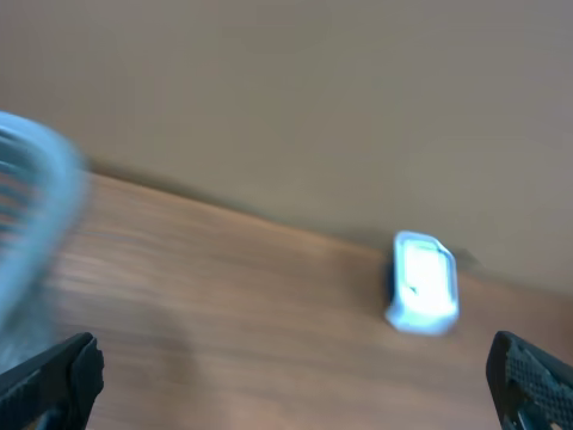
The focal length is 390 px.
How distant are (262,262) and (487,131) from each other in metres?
0.367

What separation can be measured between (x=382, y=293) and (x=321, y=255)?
0.115 m

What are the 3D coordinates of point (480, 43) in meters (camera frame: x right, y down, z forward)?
(0.221, -0.195, 0.432)

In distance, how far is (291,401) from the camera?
1.545ft

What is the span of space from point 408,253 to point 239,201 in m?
0.287

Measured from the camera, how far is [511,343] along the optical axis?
0.083 meters

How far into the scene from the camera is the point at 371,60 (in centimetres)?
46.2

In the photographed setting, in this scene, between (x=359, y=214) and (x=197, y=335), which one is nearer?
(x=197, y=335)

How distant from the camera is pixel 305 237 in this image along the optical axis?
2.137 feet

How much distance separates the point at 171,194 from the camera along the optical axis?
2.076 feet

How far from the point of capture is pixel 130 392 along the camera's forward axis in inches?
16.97

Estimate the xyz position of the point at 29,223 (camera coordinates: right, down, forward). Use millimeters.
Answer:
(-147, 5, 222)

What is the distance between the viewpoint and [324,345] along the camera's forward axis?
0.531m

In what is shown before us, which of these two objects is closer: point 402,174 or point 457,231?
point 402,174

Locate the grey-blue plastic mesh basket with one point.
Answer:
(20, 131)

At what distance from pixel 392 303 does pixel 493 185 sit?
0.235m

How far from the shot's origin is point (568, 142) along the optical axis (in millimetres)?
507

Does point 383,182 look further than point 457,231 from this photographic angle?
No
